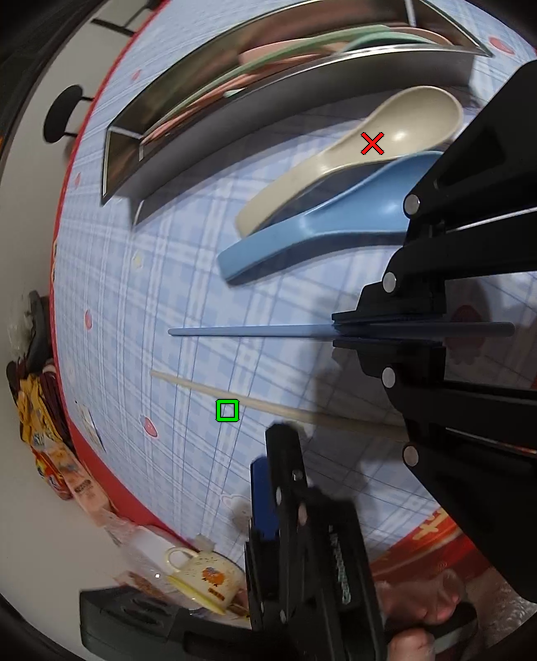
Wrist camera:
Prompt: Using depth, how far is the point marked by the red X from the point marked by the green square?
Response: 19.4 cm

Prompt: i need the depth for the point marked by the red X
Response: 9.3 cm

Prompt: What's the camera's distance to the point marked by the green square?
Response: 18.1 cm

